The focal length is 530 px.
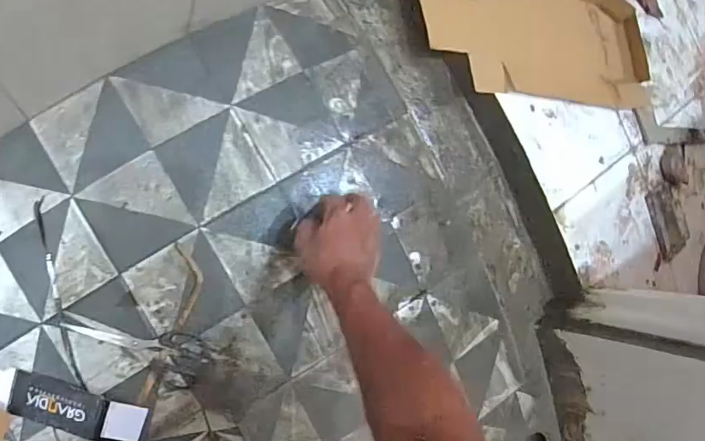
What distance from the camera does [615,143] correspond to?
0.899m

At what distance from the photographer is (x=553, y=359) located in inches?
35.30

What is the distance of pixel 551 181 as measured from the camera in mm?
827

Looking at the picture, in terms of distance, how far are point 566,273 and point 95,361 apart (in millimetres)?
759

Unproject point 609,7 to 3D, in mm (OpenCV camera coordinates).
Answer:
(541, -445, 916)

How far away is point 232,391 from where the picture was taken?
2.233ft

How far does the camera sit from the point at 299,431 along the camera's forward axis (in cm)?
71.8

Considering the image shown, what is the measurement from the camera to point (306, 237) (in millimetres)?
619

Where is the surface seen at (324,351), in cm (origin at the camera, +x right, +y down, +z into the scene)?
(-3.8, 18.4, 73.1)

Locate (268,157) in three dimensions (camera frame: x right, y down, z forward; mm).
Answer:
(-113, -89, 728)

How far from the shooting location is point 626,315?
2.757 ft

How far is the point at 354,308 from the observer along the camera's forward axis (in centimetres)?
49.6

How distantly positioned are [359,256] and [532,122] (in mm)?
424

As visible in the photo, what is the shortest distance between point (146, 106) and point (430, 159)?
1.420 ft

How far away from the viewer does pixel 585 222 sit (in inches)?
33.77

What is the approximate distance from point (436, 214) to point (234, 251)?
32.6 centimetres
